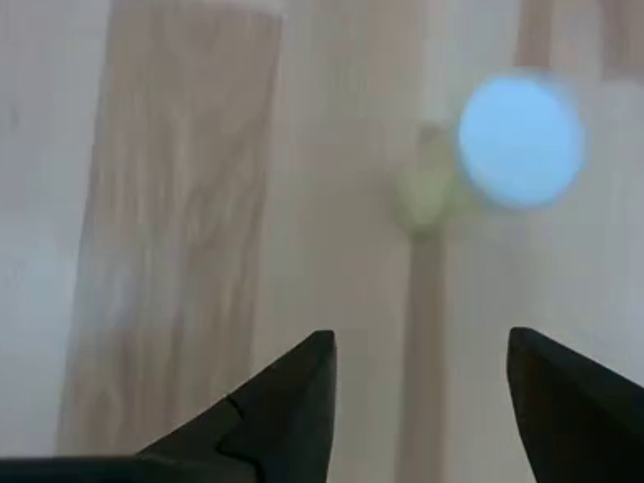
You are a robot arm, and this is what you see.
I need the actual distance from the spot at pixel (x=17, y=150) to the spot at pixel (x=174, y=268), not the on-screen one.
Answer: 5.1 centimetres
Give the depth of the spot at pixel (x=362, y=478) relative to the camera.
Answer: 15.3 centimetres
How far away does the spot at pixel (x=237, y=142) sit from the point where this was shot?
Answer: 15.8 centimetres
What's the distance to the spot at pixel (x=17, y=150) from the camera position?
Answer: 15.0 centimetres
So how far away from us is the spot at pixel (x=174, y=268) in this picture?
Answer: 15.2 centimetres
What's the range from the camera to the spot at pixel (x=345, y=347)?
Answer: 15.6 centimetres
